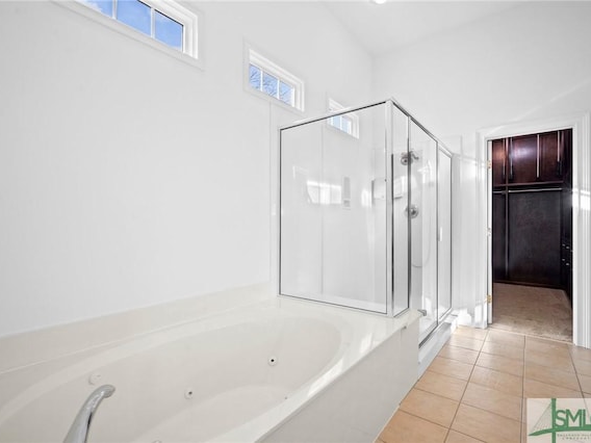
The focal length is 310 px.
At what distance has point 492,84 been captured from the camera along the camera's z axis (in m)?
3.19

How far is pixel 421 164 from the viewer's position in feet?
8.18

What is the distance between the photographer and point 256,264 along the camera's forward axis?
2283 mm

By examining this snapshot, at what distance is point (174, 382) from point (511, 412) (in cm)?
191

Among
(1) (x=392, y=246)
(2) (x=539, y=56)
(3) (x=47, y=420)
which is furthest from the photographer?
(2) (x=539, y=56)

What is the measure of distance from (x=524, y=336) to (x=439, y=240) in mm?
1238

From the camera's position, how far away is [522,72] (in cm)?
304

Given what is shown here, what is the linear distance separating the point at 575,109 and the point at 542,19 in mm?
969

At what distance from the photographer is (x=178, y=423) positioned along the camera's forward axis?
147cm

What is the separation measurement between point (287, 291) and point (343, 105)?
2180 millimetres

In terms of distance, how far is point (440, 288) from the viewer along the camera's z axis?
3016mm

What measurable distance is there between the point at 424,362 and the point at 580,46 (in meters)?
3.18

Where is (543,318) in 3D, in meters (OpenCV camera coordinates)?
(2.80, 1.10, 3.42)

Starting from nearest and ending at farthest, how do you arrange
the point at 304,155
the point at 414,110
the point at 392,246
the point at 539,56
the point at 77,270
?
1. the point at 77,270
2. the point at 392,246
3. the point at 304,155
4. the point at 539,56
5. the point at 414,110

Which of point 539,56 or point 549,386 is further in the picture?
point 539,56

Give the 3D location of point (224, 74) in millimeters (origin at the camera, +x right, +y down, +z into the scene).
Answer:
(-469, -973, 2044)

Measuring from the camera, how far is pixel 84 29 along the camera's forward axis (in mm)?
1417

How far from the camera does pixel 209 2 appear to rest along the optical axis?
195cm

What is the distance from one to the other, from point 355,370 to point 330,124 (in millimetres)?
1720

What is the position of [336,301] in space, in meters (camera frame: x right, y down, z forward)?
(0.29, 0.56, 2.17)

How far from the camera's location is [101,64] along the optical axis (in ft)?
4.82

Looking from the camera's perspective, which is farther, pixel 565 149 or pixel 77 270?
pixel 565 149

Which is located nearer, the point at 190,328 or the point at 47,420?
the point at 47,420
